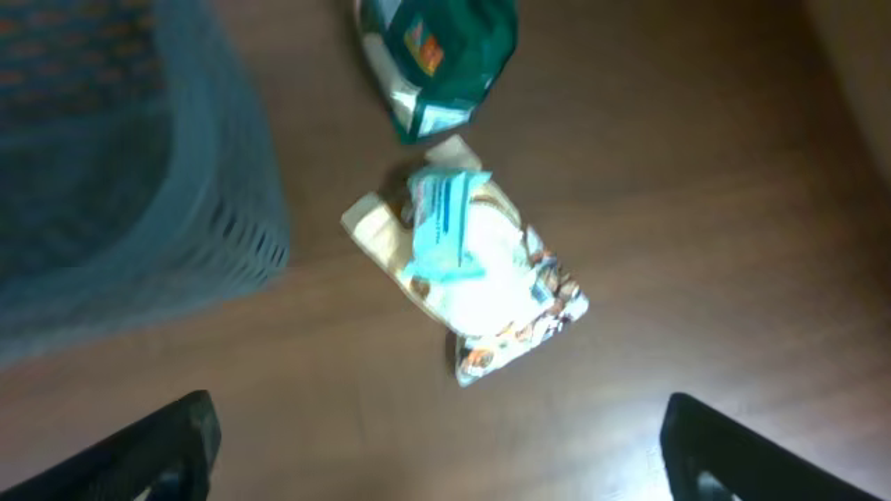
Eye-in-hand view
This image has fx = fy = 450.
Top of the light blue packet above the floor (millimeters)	70
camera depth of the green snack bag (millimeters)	384
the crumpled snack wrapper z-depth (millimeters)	460
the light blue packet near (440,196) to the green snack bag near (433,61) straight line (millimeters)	116
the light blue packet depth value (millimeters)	416
